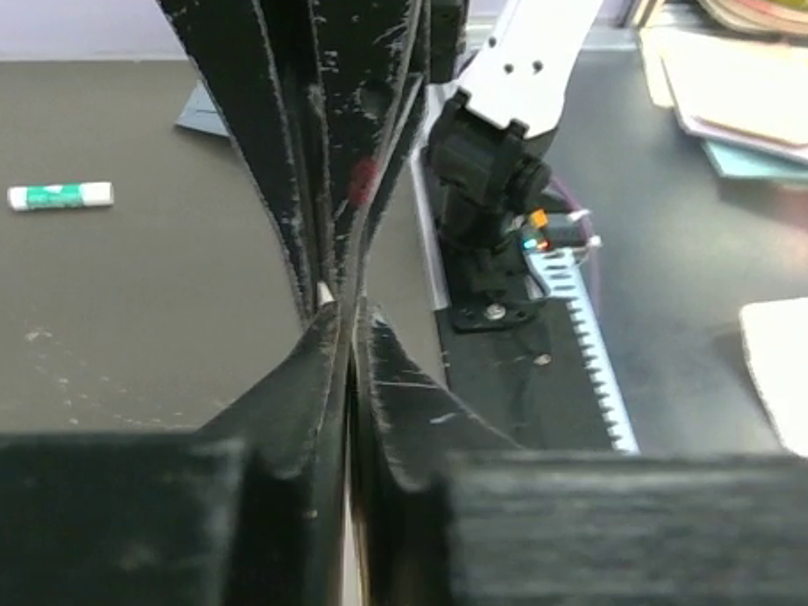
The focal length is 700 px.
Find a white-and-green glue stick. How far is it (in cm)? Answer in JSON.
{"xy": [61, 195], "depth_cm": 58.9}
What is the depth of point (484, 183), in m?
0.491
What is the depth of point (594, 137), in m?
0.693
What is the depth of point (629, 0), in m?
0.794
